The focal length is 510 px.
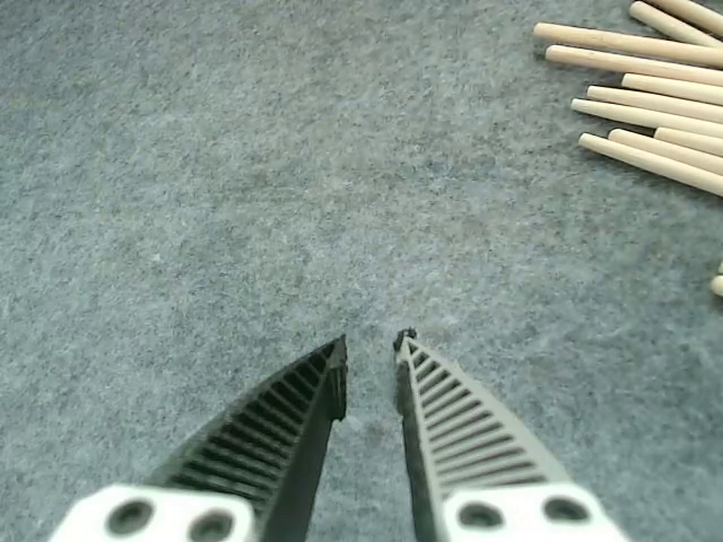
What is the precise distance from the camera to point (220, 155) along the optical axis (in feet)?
0.780

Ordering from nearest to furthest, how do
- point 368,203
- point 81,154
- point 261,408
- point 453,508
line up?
1. point 453,508
2. point 261,408
3. point 368,203
4. point 81,154

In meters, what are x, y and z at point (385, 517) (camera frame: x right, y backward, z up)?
(0.007, -0.152, -0.074)

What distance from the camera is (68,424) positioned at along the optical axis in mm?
205

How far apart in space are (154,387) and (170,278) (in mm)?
46

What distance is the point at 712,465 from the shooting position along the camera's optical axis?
0.132 m

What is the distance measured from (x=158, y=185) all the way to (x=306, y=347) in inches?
4.66

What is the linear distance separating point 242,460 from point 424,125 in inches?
6.15

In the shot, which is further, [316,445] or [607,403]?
[607,403]

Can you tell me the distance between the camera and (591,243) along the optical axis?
0.544 feet

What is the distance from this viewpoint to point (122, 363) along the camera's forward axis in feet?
0.686

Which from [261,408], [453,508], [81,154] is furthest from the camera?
[81,154]

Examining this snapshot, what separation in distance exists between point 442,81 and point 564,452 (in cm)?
14.8

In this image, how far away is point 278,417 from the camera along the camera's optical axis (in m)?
0.097

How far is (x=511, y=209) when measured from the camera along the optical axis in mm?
179

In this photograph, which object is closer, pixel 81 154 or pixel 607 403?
pixel 607 403

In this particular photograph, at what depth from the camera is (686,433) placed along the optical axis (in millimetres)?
137

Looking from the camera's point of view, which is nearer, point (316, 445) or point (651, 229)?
point (316, 445)

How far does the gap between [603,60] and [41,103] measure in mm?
304

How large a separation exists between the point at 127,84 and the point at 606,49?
241 mm

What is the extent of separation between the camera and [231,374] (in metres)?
0.190

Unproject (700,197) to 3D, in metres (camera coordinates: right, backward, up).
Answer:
(0.107, -0.160, 0.023)

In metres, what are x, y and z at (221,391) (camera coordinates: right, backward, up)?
(-0.051, -0.189, -0.045)
